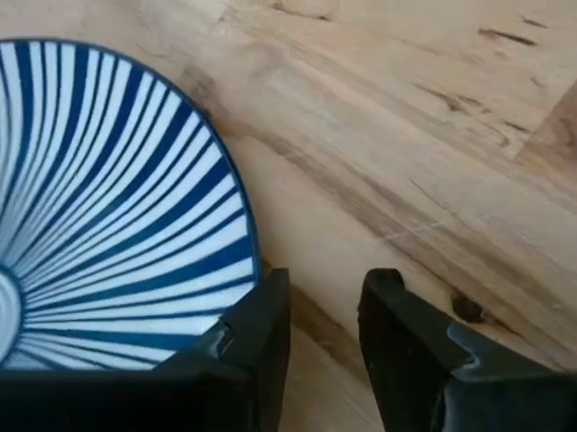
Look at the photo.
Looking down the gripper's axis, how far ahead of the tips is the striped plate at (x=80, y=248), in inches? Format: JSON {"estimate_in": 1.0}
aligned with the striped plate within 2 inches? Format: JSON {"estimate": false}
